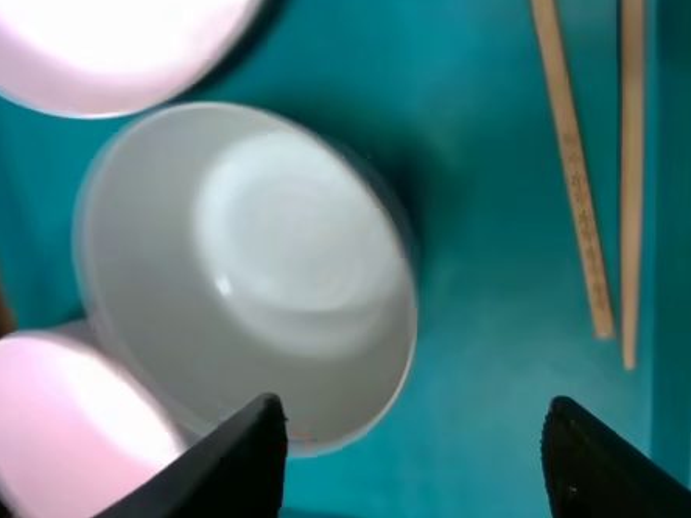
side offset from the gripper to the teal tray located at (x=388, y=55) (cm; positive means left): 0.9
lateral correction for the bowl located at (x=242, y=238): left
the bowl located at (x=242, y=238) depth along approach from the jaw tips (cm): 11.6
